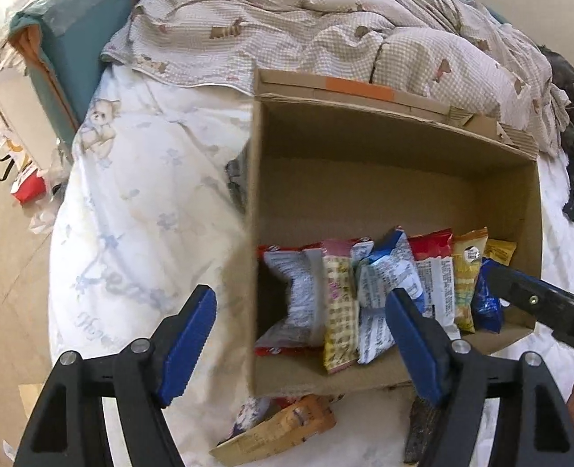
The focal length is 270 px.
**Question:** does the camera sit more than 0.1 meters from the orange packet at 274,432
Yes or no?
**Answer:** yes

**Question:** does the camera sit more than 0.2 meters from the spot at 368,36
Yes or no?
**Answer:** yes

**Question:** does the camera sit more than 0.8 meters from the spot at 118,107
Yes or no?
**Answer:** no

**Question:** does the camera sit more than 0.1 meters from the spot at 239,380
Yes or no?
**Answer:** yes

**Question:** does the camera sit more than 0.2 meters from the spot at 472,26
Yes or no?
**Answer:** yes

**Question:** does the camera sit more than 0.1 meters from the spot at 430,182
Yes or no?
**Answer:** yes

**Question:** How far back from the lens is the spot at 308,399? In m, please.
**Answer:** 0.190 meters

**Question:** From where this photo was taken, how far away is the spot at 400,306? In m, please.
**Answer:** 0.095 meters

